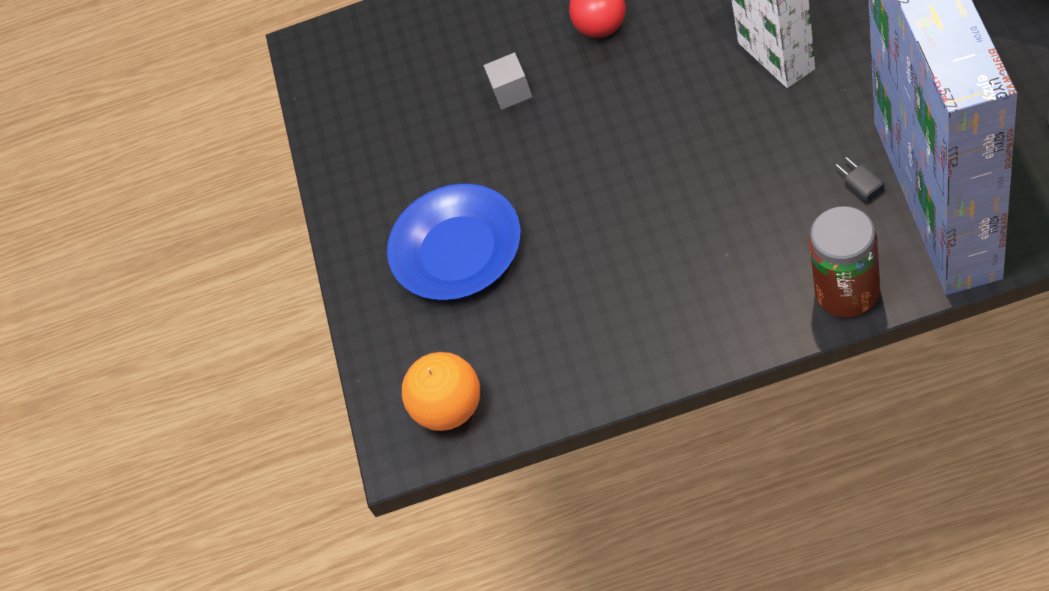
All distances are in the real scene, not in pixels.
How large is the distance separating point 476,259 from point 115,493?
1195 millimetres

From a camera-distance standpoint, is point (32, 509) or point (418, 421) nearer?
point (418, 421)

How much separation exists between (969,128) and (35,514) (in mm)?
1841

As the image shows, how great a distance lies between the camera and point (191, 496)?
255.5cm

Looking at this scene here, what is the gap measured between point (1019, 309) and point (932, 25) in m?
1.197

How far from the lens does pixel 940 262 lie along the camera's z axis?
1.482 meters

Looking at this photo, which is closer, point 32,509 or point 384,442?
point 384,442

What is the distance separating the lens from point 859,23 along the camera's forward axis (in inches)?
66.84

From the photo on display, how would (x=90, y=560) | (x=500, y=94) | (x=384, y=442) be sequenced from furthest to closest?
(x=90, y=560) → (x=500, y=94) → (x=384, y=442)

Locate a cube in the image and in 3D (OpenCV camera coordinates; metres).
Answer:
(508, 81), at (-0.018, -0.235, 1.714)

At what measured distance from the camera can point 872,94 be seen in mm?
1645

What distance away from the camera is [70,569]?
253.4cm

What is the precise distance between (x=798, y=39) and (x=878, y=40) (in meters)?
0.161

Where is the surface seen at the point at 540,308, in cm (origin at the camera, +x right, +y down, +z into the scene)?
(1.7, 1.3, 159.8)

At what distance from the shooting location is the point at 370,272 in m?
1.668

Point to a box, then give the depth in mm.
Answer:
[946, 130], 1291 mm

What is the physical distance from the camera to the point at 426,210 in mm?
1679

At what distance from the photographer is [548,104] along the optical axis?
1734mm

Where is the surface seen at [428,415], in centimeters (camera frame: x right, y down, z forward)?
(-9.2, 11.6, 150.2)
